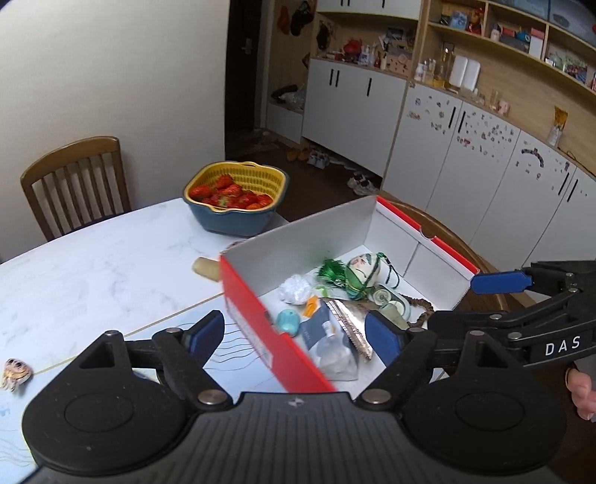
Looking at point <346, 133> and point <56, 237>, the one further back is point <346, 133>.
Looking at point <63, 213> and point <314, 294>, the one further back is point <63, 213>.
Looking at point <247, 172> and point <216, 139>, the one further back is point <216, 139>.
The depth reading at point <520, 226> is 49.9 in.
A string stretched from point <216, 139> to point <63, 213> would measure 31.3 in.
